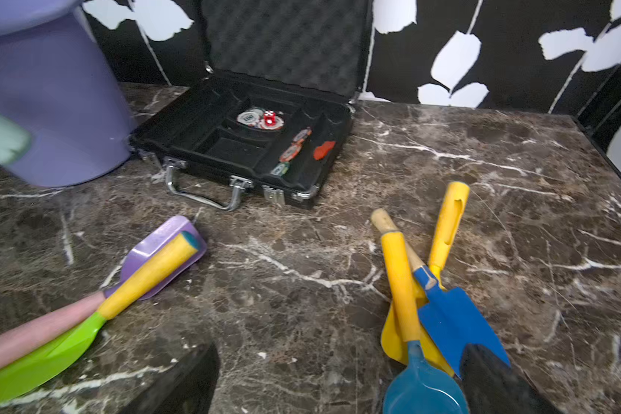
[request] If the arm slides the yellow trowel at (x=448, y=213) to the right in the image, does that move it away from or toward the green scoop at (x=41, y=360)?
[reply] away from
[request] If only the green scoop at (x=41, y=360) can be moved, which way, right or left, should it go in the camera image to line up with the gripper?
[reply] right
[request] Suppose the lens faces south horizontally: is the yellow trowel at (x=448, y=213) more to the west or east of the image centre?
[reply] west
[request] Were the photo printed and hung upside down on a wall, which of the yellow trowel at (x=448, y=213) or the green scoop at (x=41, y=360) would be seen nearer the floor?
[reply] the yellow trowel
